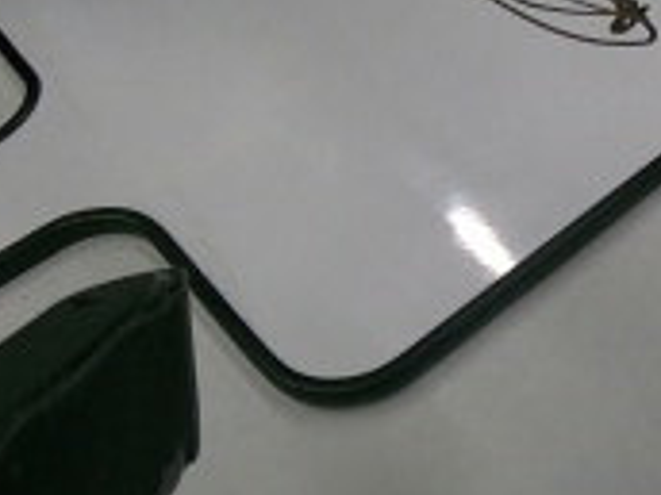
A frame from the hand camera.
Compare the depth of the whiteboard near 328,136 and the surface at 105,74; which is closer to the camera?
whiteboard near 328,136
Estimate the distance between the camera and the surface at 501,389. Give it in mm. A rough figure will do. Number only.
152
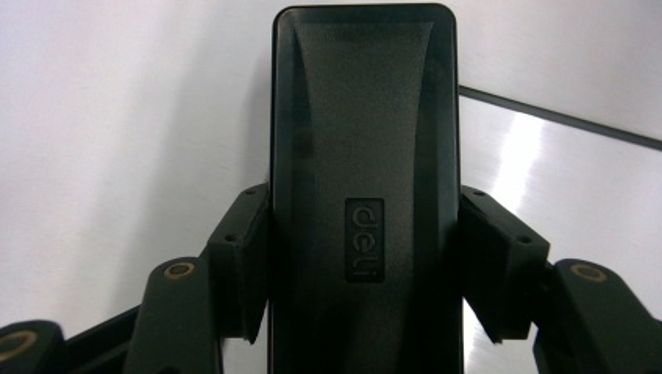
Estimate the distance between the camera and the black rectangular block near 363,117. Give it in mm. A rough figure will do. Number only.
80
